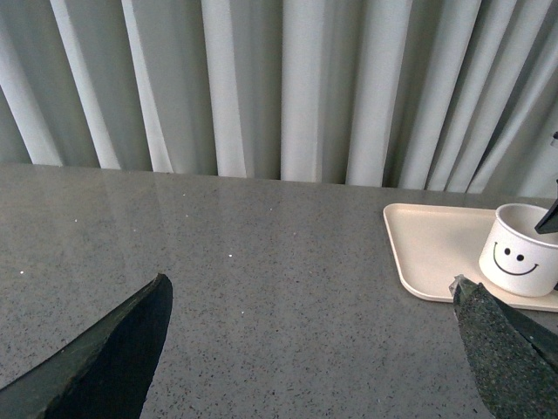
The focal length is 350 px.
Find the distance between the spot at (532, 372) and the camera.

0.071 meters.

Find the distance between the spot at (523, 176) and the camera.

0.677 meters.

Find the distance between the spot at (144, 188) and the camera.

0.689 meters.

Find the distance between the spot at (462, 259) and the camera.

0.509 meters.

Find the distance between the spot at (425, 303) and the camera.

0.434 meters.

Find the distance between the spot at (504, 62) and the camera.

0.541 meters.

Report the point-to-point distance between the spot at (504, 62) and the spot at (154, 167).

0.666 meters.

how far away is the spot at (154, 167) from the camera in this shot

0.743 meters.

